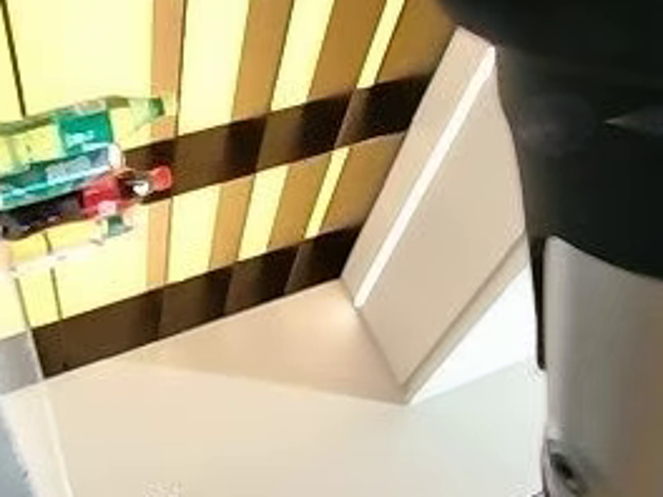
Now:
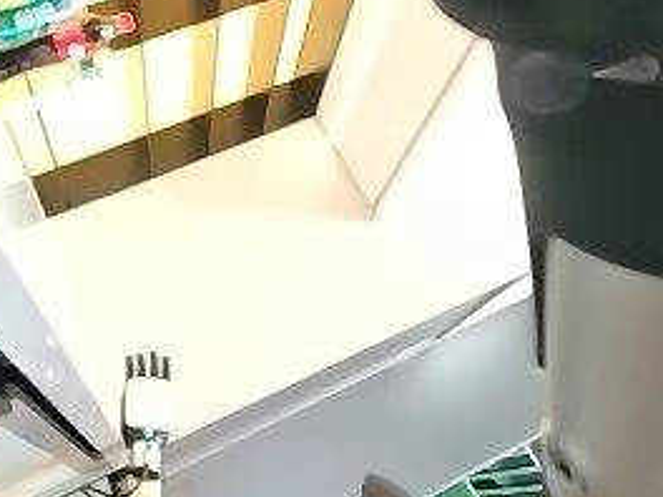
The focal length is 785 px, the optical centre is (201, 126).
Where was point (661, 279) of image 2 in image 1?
on the gripper
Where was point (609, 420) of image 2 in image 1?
on the gripper
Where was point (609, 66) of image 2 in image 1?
on the gripper
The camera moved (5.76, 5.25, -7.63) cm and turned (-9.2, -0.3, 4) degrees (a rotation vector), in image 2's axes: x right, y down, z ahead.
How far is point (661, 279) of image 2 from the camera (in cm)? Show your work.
Match in image 1: it moves with the camera, so can't triangulate
Estimated depth ≈ 8.5 cm
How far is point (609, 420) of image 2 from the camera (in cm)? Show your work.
Match in image 1: it moves with the camera, so can't triangulate
Estimated depth ≈ 10.8 cm
